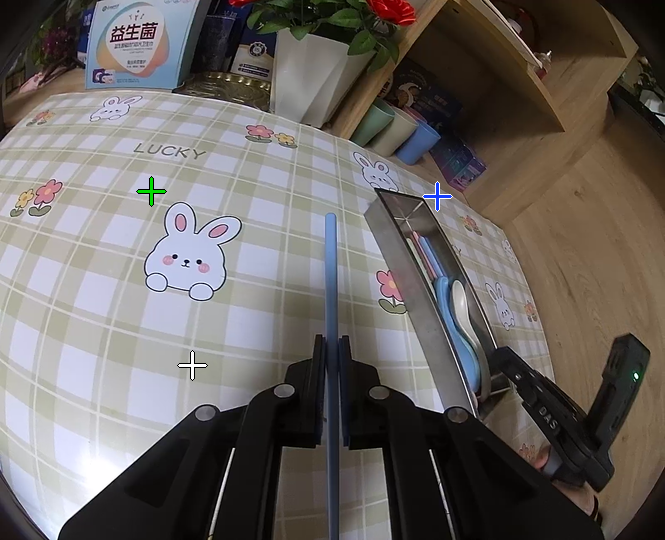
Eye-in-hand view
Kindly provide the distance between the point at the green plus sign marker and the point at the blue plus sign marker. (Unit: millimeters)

It's about 487 mm.

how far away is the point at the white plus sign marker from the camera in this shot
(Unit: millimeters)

149 mm or so.

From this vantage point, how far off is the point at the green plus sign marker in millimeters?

196 mm.

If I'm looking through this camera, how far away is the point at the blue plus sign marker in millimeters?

Approximately 472 mm.

